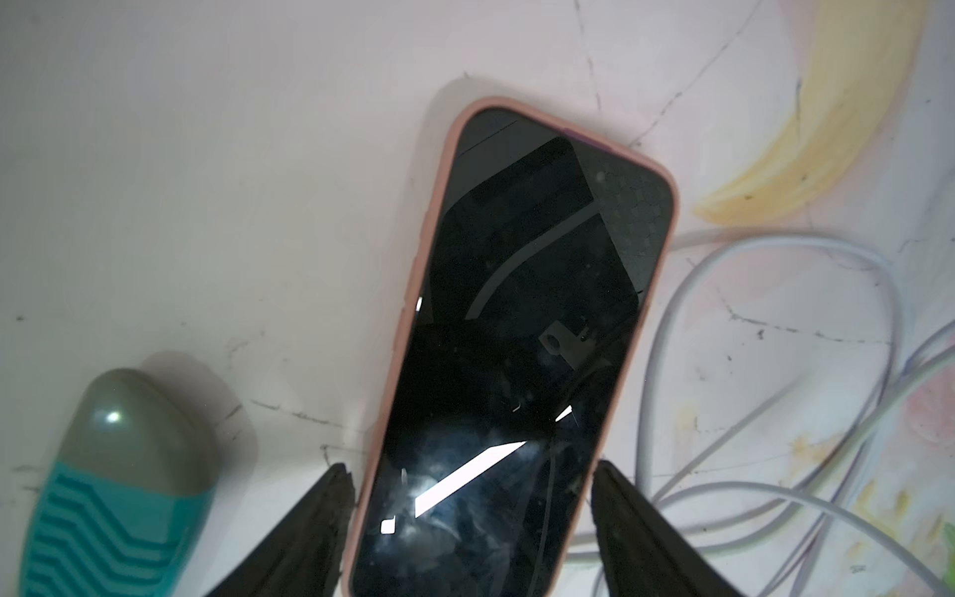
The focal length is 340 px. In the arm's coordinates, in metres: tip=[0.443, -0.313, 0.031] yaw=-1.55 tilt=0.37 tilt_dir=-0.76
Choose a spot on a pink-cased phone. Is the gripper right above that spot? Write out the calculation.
Pink-cased phone: pixel (565, 127)
Spot straight below the gripper: (467, 466)
Error right in the picture: about 0.027 m
Error up in the picture: about 0.089 m
Picture right, in the arm's axes = (cos(yaw), sin(yaw)) = (cos(-1.55), sin(-1.55)) = (0.021, -1.000)
Picture up, in the arm's axes = (-sin(yaw), cos(yaw)) = (1.000, 0.021)
Move = error right * picture right + error up * picture up = 0.027 * (0.021, -1.000) + 0.089 * (1.000, 0.021) = (0.090, -0.025) m
Target = tip + move = (0.443, -0.313) + (0.090, -0.025) = (0.533, -0.338) m
Distance to move = sqrt(0.090^2 + (-0.025)^2) = 0.093 m
Lined up (within 0.02 m)? 0.093 >= 0.02, so no
